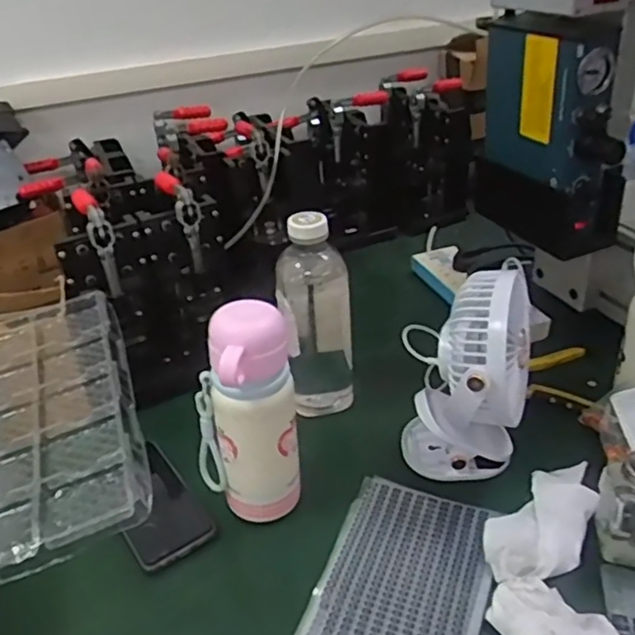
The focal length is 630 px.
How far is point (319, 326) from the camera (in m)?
0.669
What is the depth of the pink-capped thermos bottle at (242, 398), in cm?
57.4
